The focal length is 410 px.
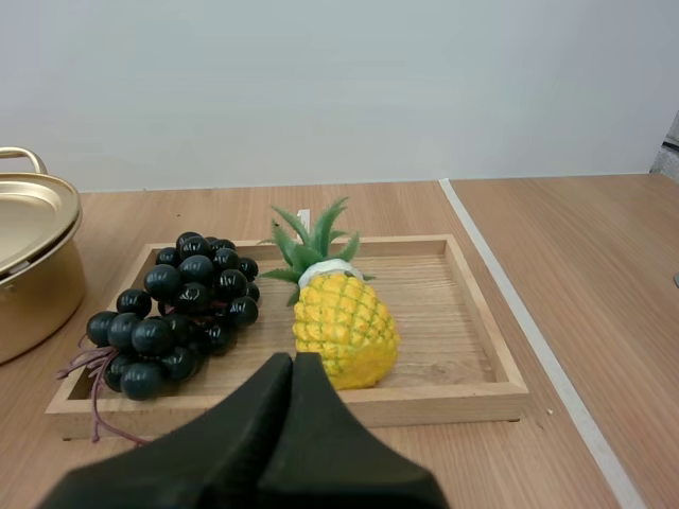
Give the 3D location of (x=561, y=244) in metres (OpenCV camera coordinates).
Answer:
(0.205, -0.013, 0.382)

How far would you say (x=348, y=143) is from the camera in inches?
18.04

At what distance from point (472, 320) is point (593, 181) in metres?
0.318

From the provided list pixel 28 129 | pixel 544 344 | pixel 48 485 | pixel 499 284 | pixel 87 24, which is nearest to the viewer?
pixel 48 485

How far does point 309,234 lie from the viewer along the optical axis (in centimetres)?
28.4

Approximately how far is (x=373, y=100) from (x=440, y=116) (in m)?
0.076

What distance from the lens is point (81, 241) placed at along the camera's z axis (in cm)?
39.1

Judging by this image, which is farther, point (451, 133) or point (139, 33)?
point (451, 133)

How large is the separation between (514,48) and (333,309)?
35.2 centimetres

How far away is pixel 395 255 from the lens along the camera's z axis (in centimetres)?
35.1

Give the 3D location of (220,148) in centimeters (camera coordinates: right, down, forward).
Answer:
(-13.4, -12.1, 45.2)

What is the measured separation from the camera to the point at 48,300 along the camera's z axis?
0.275 meters

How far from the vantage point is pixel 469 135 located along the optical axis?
1.514 feet

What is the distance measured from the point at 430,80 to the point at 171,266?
0.321 m

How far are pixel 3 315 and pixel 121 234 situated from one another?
0.535ft

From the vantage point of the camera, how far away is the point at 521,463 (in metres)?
0.216

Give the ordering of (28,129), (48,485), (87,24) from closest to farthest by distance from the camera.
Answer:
(48,485) → (87,24) → (28,129)

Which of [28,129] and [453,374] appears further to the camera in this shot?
[28,129]

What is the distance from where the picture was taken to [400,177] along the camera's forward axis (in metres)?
0.487

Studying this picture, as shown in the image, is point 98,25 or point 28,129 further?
point 28,129

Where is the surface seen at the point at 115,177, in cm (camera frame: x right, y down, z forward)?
(-25.8, -9.2, 46.4)

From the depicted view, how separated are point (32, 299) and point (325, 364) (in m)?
0.199

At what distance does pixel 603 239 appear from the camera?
39.0 cm
